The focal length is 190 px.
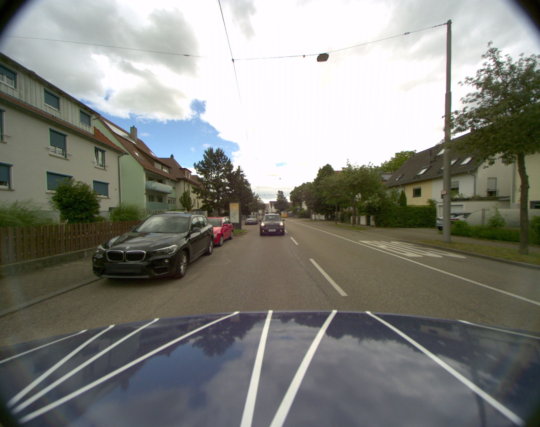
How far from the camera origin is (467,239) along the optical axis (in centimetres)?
1096

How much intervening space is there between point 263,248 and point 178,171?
111 ft

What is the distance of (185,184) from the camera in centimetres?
3599

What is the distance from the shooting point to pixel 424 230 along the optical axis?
18.1 m

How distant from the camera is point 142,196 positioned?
24.6 metres

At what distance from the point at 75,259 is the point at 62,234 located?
882 mm

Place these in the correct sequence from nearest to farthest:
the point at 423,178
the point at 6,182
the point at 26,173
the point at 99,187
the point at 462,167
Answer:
the point at 6,182 → the point at 26,173 → the point at 99,187 → the point at 462,167 → the point at 423,178

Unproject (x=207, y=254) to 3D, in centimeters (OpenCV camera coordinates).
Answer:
(-238, 145, 710)

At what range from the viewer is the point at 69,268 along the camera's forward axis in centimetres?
564

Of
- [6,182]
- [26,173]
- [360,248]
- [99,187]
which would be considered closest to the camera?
[360,248]

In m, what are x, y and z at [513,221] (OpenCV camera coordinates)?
(12.54, 0.30, 9.80)

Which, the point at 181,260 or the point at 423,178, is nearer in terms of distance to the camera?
the point at 181,260

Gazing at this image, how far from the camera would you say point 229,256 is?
7.63m

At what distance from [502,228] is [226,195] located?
29.3 metres

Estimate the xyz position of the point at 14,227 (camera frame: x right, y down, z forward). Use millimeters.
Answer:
(-6522, 315, 4818)

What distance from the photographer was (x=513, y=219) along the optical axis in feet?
32.3

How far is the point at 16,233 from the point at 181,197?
30707 millimetres

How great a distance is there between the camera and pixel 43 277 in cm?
485

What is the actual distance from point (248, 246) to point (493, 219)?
42.8 feet

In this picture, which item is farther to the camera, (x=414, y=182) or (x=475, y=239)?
(x=414, y=182)

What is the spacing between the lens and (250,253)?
318 inches

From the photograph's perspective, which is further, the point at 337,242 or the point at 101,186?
the point at 101,186

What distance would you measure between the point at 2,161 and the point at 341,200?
28410 mm
